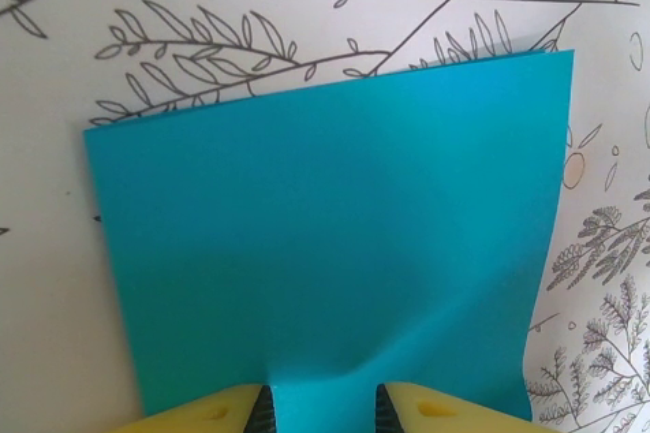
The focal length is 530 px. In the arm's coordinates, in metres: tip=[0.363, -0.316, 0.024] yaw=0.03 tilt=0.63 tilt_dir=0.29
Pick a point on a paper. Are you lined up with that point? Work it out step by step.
Paper: at (336, 238)
Going straight down, the gripper lands at: (306, 390)
Offset right in the picture: about 0.006 m
Offset up in the picture: about 0.029 m
Picture right, in the arm's axes = (cos(yaw), sin(yaw)) = (cos(0.03), sin(0.03)) = (1.000, 0.030)
Picture up, in the arm's axes = (-sin(yaw), cos(yaw)) = (-0.030, 1.000)
Move = offset right * picture right + offset up * picture up = 0.006 * (1.000, 0.030) + 0.029 * (-0.030, 1.000) = (0.005, 0.029) m
New position = tip + move = (0.363, -0.316) + (0.005, 0.029) = (0.368, -0.287) m
Distance to move = sqrt(0.005^2 + 0.029^2) = 0.029 m
Lined up (within 0.02 m)? 0.029 >= 0.02, so no
